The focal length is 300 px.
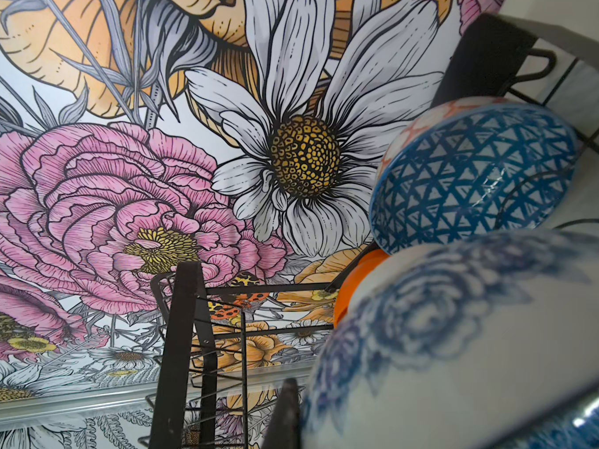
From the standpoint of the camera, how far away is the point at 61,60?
9.09 inches

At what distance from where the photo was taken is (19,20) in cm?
21.1

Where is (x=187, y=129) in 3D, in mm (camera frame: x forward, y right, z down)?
(282, -105, -83)

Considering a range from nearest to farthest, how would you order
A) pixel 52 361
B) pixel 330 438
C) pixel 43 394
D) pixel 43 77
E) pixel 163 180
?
pixel 330 438
pixel 43 77
pixel 163 180
pixel 52 361
pixel 43 394

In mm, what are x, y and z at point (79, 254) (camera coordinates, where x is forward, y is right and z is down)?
(385, -278, 36)

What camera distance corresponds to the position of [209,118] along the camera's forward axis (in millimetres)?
278

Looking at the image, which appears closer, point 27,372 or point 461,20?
point 461,20

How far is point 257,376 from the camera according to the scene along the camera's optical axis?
2.521 feet

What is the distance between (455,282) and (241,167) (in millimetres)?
286

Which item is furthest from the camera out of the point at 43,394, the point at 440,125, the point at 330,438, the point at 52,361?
the point at 43,394

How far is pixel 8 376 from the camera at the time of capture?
0.589 metres

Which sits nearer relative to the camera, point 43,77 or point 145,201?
point 43,77

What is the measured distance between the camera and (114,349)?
1.901 feet

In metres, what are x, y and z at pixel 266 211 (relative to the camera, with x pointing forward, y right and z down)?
(0.374, -0.041, -0.015)

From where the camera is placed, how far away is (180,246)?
399mm

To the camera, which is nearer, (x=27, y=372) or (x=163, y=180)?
(x=163, y=180)

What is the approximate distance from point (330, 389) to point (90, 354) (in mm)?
686

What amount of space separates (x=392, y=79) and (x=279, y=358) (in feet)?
2.184

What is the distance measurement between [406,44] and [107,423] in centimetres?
88.9

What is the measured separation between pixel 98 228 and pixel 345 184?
0.297 metres

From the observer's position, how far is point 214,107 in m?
0.271

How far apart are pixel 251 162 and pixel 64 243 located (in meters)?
0.250

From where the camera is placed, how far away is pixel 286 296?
534 millimetres
